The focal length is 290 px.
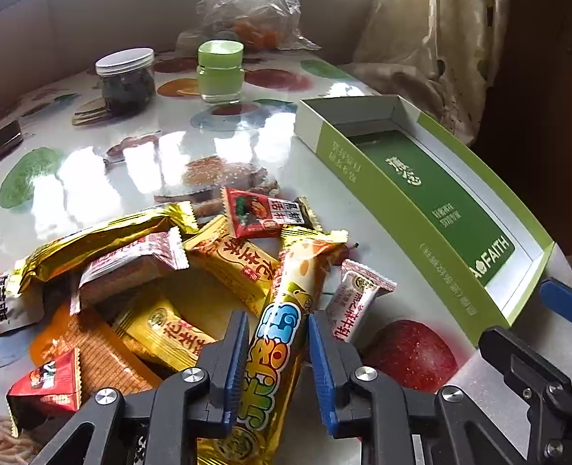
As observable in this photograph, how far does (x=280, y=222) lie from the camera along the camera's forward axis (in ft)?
0.56

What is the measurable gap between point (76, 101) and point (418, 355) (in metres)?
0.47

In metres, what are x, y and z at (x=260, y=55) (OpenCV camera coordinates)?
(-0.041, -0.312, 0.437)

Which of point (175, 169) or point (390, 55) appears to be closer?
point (175, 169)

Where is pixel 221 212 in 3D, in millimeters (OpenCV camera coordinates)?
(-44, -14, 194)

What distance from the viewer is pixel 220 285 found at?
0.519 feet

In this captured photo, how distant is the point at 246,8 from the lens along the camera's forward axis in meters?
0.36

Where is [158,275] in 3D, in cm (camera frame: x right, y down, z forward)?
(-6.8, 2.2, 14.2)

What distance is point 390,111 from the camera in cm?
31.3

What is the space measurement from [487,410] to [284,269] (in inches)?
6.15

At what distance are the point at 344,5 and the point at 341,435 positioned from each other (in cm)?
82.3

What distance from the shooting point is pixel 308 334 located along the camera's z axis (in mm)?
119

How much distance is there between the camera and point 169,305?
0.13 meters

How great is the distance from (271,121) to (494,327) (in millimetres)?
263

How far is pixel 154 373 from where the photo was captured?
116 millimetres

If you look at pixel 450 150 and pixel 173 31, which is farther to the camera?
pixel 173 31

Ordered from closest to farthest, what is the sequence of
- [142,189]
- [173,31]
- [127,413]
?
[127,413] → [142,189] → [173,31]

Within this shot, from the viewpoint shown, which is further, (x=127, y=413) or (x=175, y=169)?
(x=175, y=169)

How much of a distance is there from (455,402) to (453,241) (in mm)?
179

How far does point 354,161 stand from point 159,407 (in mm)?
198

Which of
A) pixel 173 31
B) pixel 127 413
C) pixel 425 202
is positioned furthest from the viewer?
pixel 173 31

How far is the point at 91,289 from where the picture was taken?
0.414ft

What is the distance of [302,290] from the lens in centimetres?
12.7
